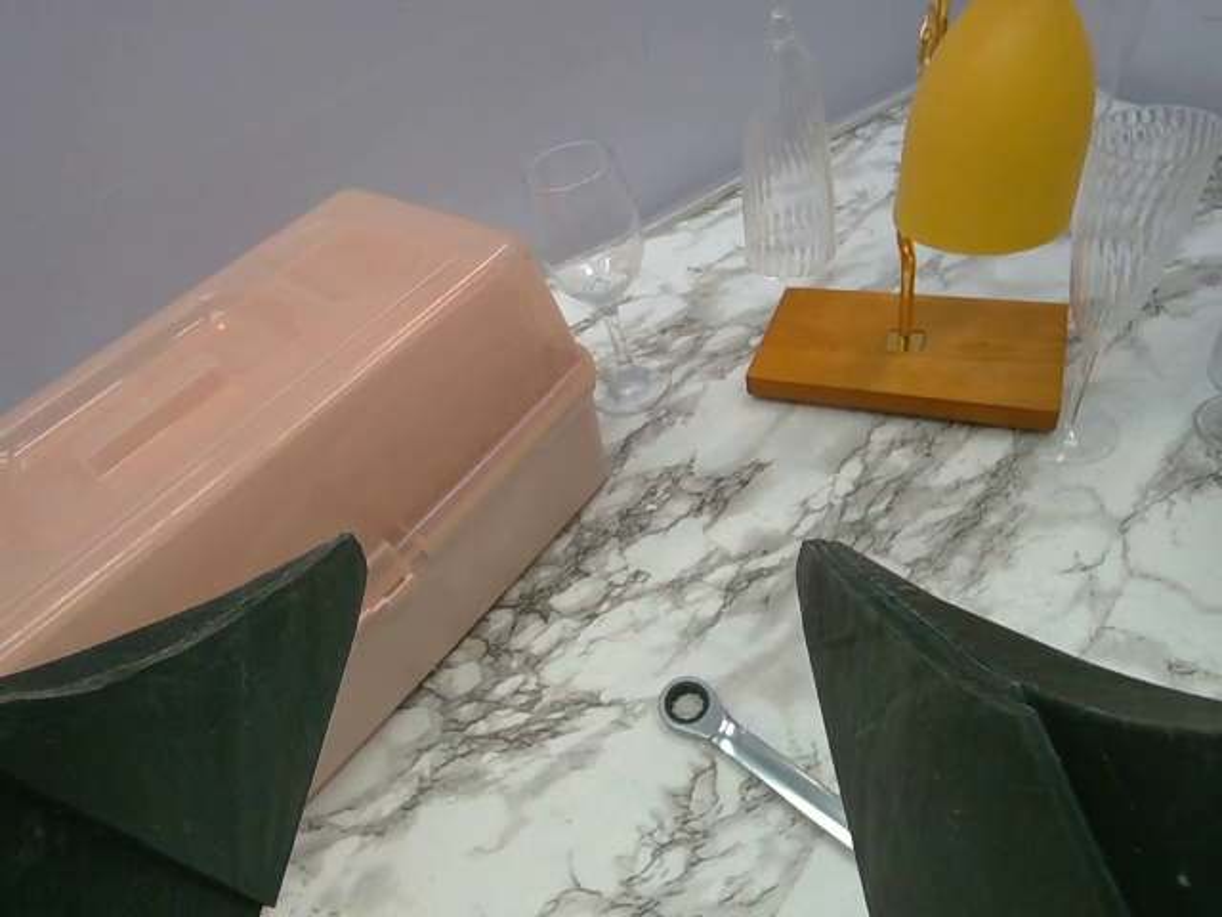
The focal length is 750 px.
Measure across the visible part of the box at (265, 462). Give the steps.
Actual span ≈ 26.8 cm
Edge pixels: (130, 332), (455, 645)
Apparent span = √((455 - 130)² + (645 - 332)²) = 451 px
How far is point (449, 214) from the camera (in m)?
0.449
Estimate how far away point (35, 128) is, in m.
0.506
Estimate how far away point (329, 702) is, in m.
0.133
